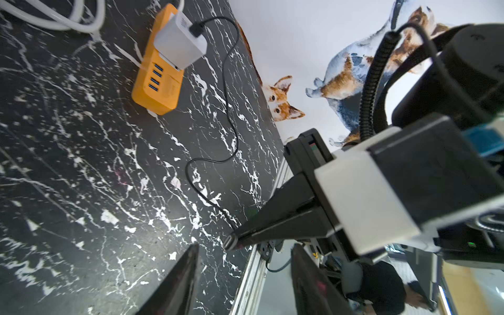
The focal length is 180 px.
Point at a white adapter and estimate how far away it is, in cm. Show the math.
Position in the image: (181, 48)
Endpoints: (162, 58), (191, 33)
Apparent size = sqrt((191 - 162)^2 + (58 - 33)^2) = 38 px
Physical size: about 5.5 cm
Distance from the camera = focal length * physical size / apparent size = 180 * 5.5 / 38 = 26.1 cm
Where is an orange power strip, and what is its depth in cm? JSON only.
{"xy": [158, 83], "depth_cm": 24.4}
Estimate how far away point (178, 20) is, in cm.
22.0
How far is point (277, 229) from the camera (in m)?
0.137
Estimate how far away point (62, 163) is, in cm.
17.6
